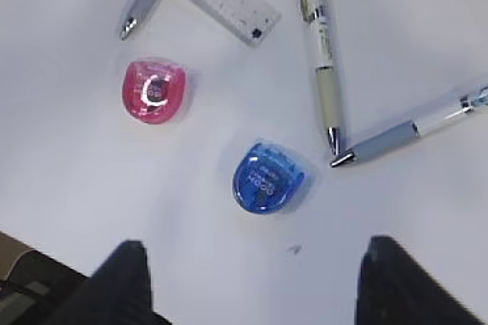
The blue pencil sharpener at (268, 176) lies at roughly 15.1 in from the camera.
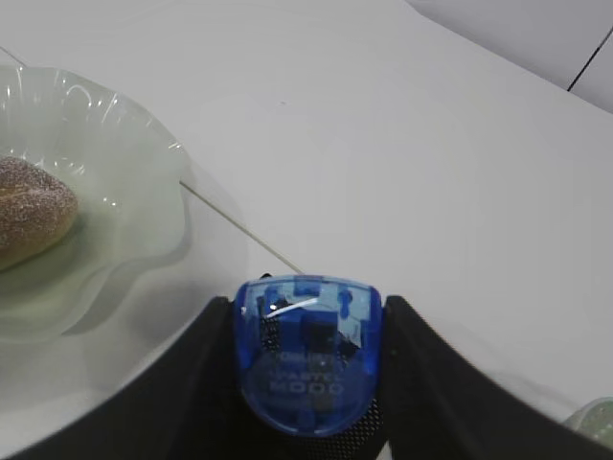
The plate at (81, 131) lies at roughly 13.0 in from the camera.
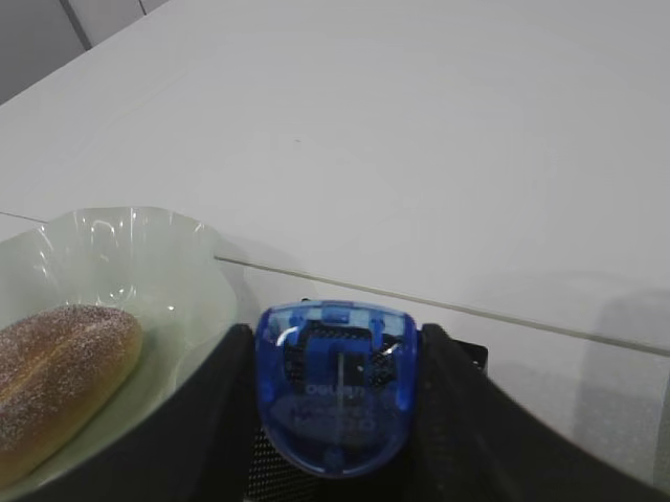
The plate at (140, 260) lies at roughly 14.1 in from the camera.
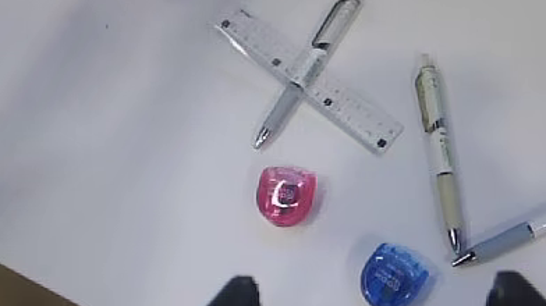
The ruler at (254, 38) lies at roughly 20.3 in from the camera.
